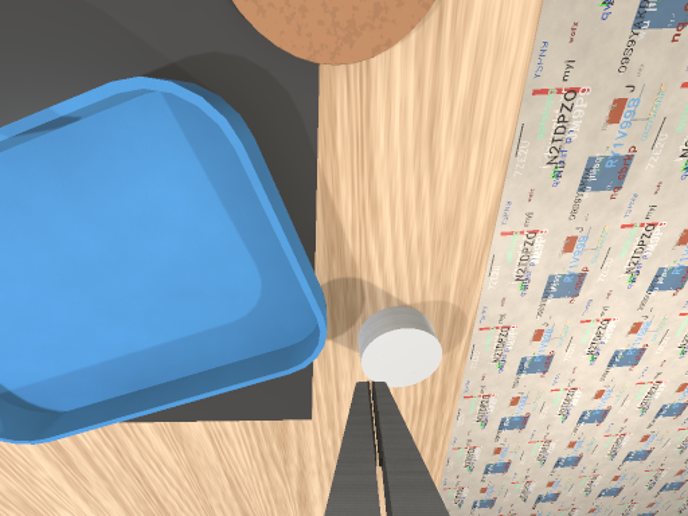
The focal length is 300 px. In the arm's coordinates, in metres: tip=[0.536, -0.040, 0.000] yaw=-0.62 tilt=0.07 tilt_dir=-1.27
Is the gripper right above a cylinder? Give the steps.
Cylinder: pixel (398, 347)
Going straight down, the gripper lands at: (353, 279)
Offset right in the image ~ 0.027 m
Offset up in the image ~ -0.040 m
Image right, in the arm's axes = (cos(yaw), sin(yaw)) = (cos(-0.62), sin(-0.62)) = (0.814, -0.581)
Image up, in the arm's axes = (-sin(yaw), cos(yaw)) = (0.581, 0.814)
Move = offset right * image right + offset up * image up = 0.027 * (0.814, -0.581) + (-0.040) * (0.581, 0.814) = (-0.001, -0.048) m
Goal = tip + move = (0.536, -0.040) + (-0.001, -0.048) = (0.535, -0.088) m
Distance to move = sqrt((-0.001)**2 + (-0.048)**2) = 0.048 m
Lined up (within 0.02 m)? 0.048 >= 0.02, so no
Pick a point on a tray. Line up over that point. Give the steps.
Tray: pixel (143, 261)
Going straight down, the gripper lands at: (353, 279)
Offset right in the image ~ -0.126 m
Offset up in the image ~ 0.021 m
Image right, in the arm's axes = (cos(yaw), sin(yaw)) = (cos(-0.62), sin(-0.62)) = (0.814, -0.581)
Image up, in the arm's axes = (-sin(yaw), cos(yaw)) = (0.581, 0.814)
Move = offset right * image right + offset up * image up = -0.126 * (0.814, -0.581) + 0.021 * (0.581, 0.814) = (-0.090, 0.090) m
Goal = tip + move = (0.536, -0.040) + (-0.090, 0.090) = (0.446, 0.050) m
Distance to move = sqrt((-0.090)**2 + 0.090**2) = 0.127 m
Lined up already (within 0.02 m)? 0.127 >= 0.02, so no
